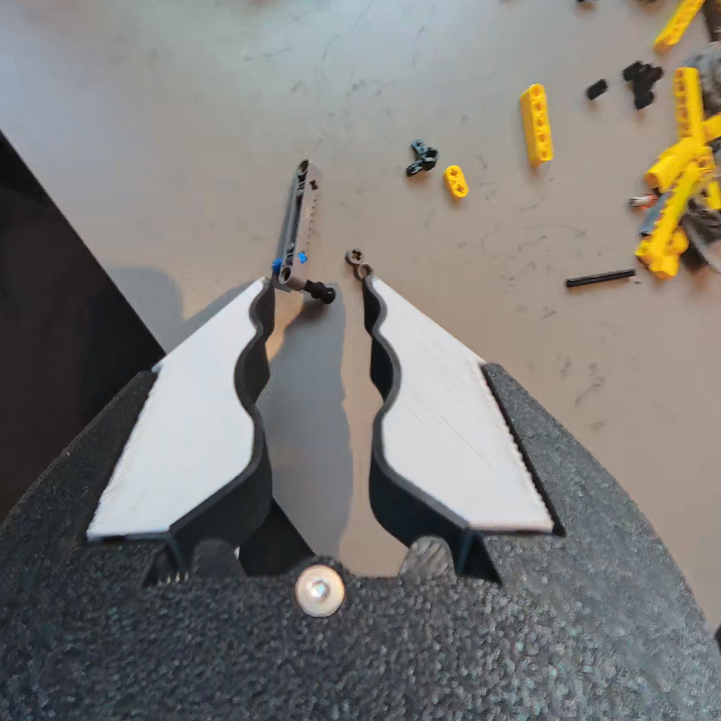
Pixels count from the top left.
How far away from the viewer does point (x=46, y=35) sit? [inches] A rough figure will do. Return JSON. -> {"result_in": 5}
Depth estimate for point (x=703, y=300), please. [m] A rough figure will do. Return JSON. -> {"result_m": 0.27}
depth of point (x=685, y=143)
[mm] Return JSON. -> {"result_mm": 249}
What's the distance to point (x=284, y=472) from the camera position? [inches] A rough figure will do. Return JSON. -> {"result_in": 7}
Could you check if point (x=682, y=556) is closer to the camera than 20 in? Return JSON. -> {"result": true}
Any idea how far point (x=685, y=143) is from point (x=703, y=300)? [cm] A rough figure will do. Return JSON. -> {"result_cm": 9}
